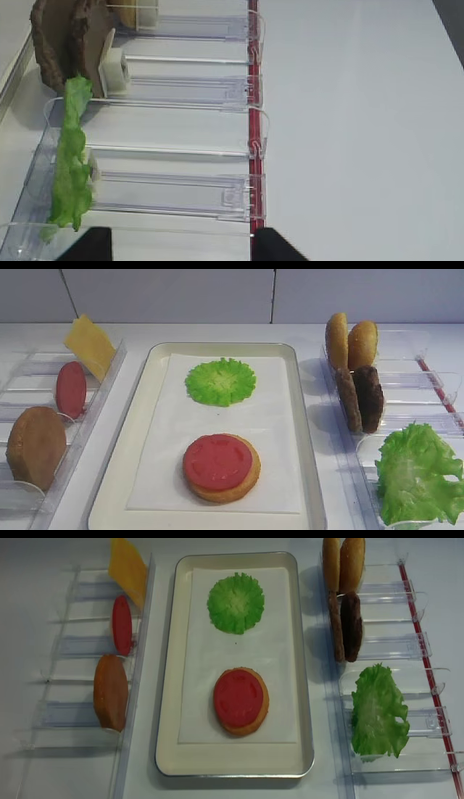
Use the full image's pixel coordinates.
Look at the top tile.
required lateral move for the lettuce near (70,165) = left
gap fingertips the red strip near (254,140) (inches) = 10.3
the lettuce near (70,165) camera distance (inches) = 9.9
